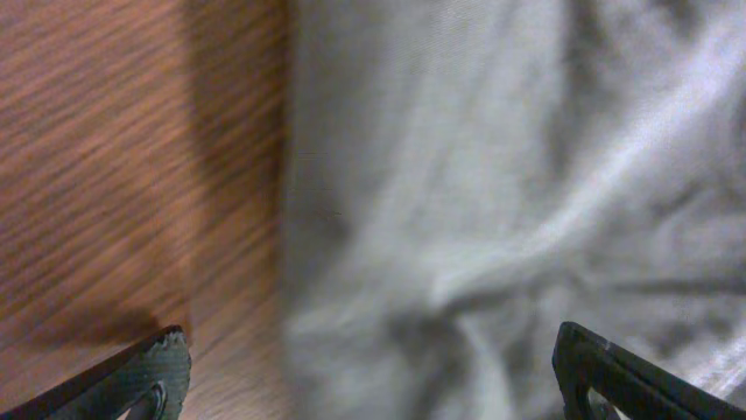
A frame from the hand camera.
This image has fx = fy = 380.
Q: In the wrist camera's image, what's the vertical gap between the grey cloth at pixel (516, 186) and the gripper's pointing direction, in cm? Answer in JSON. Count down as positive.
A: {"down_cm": -2.0}
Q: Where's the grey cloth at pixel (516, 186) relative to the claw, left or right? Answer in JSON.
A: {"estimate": "right"}
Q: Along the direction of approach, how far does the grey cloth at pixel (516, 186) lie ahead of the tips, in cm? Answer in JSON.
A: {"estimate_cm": 5.6}
